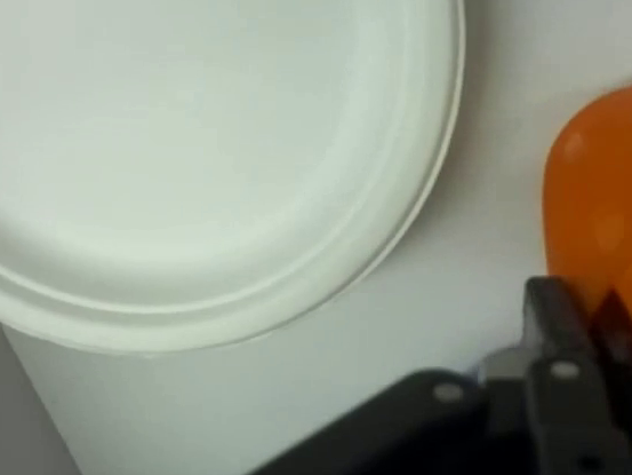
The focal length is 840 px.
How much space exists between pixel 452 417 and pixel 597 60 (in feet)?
0.508

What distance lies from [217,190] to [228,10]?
0.172ft

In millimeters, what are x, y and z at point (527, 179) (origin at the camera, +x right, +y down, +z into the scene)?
(65, -18, 253)

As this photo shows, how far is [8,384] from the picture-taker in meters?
0.302

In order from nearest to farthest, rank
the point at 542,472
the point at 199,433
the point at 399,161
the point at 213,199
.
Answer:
1. the point at 542,472
2. the point at 399,161
3. the point at 213,199
4. the point at 199,433

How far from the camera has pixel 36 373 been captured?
1.024 ft

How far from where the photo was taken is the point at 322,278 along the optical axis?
0.242 metres

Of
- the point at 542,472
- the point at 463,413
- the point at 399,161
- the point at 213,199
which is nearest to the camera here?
the point at 542,472

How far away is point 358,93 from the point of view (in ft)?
0.738

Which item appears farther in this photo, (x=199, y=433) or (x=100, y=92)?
(x=199, y=433)

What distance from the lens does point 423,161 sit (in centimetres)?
22.1

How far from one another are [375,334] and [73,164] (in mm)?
110

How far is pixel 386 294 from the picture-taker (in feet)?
0.911

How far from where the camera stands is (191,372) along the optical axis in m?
0.303

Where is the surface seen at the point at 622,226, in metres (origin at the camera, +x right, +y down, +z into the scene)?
(0.058, -0.002, 0.153)

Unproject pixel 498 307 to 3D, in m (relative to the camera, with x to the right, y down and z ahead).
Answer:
(0.061, 0.023, 0.274)

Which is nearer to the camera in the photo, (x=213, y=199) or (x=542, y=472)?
(x=542, y=472)

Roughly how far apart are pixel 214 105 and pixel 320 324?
3.43 inches

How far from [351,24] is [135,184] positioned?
0.081 m

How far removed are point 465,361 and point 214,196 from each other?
0.103m

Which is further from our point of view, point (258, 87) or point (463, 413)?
point (258, 87)

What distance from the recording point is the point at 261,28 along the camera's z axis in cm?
22.5

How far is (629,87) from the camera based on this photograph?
0.747ft
